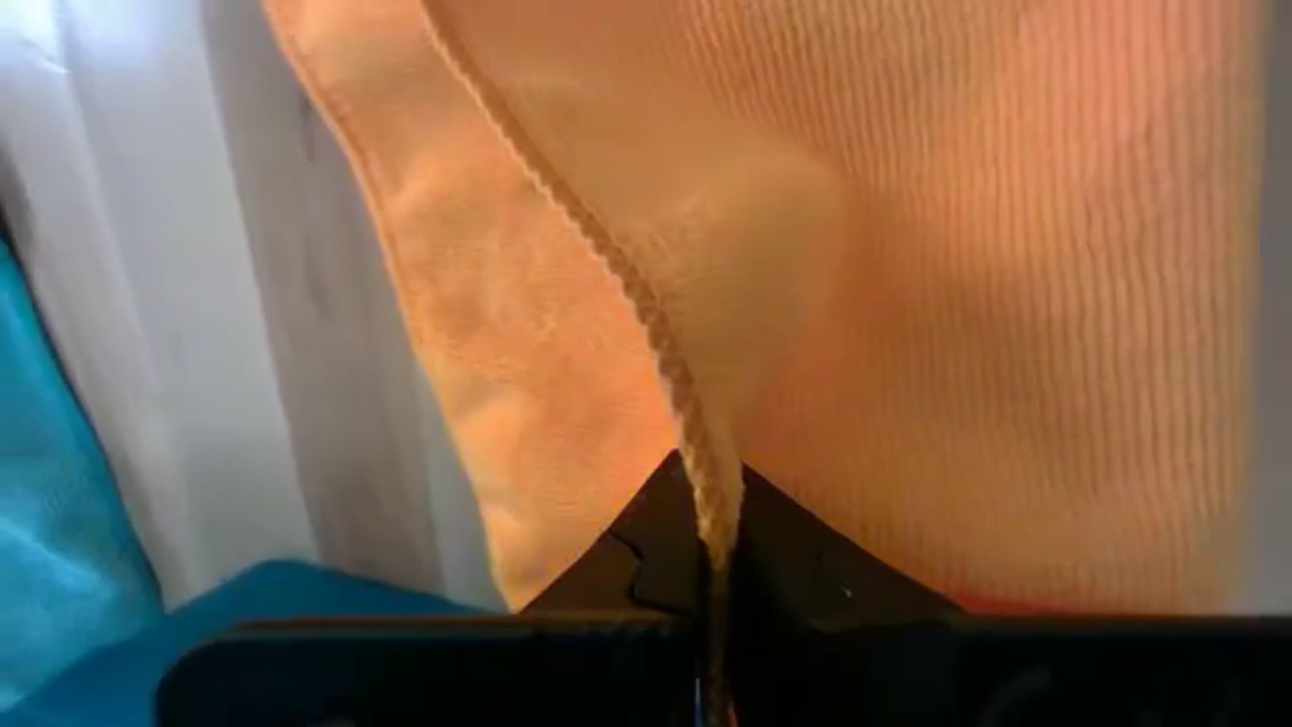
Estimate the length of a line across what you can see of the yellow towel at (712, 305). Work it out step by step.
Actual span ~ 16.7 cm
Edge pixels: (402, 305), (1250, 305)
Span in pixels = 1250 - 402 = 848 px
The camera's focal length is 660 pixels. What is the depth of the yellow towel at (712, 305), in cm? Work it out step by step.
Depth = focal length * actual span / span in pixels = 660 * 16.7 / 848 = 13.0 cm
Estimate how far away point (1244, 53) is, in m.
0.101
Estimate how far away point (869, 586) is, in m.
0.062
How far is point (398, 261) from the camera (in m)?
0.148
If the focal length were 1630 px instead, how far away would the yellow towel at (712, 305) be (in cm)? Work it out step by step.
Depth = focal length * actual span / span in pixels = 1630 * 16.7 / 848 = 32.1 cm
